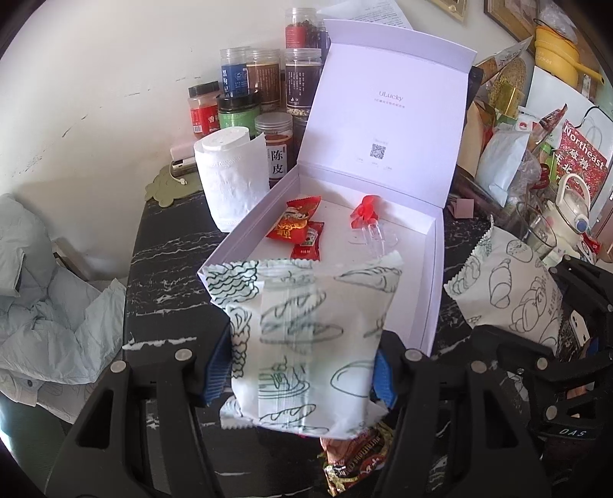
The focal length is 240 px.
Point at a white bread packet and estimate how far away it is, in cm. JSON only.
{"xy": [306, 314], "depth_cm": 8.1}
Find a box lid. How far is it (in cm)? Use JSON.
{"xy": [383, 115], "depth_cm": 27.7}
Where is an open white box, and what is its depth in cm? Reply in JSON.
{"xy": [435, 276], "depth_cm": 22.4}
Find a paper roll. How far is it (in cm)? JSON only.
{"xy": [229, 180], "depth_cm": 25.8}
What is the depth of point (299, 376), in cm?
7.8
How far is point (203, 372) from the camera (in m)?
0.065
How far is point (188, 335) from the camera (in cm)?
22.3
